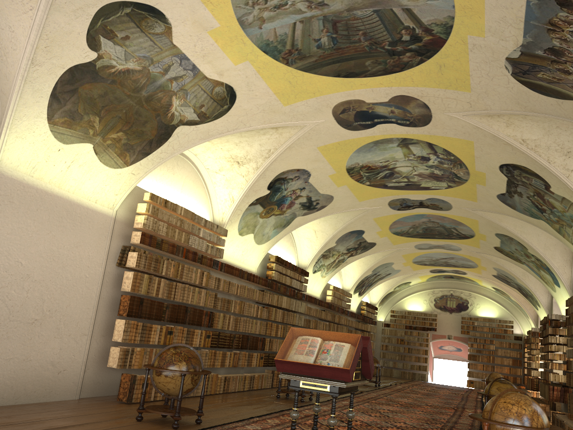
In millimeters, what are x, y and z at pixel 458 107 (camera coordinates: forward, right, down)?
(11203, 3873, -2656)

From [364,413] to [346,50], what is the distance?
953 cm

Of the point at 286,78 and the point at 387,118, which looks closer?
the point at 286,78

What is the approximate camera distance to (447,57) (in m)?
9.45

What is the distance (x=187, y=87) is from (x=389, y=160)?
7287 millimetres

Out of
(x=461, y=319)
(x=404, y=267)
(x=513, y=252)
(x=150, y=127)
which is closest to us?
(x=150, y=127)

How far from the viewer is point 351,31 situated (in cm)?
931

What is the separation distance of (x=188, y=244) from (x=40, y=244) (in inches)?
171

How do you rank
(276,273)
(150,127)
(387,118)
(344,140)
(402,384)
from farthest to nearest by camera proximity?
(402,384), (276,273), (344,140), (387,118), (150,127)

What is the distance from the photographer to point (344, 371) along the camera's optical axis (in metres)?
7.57

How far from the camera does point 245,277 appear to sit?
652 inches

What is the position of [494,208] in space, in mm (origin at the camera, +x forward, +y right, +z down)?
(17177, 7217, -586)

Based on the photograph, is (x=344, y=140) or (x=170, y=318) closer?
(x=170, y=318)

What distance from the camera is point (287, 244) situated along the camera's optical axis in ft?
70.9

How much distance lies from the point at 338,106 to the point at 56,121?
20.8 feet

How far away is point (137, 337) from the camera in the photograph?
37.8ft

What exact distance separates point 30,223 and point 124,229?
8.96ft

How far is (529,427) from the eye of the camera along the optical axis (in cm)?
668

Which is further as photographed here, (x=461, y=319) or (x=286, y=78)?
(x=461, y=319)

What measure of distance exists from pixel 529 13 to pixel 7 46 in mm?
8286

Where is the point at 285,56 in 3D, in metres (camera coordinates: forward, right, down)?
(10.18, -0.02, -3.45)

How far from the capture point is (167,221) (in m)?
12.6

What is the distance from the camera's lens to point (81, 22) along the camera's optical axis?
8.21 metres
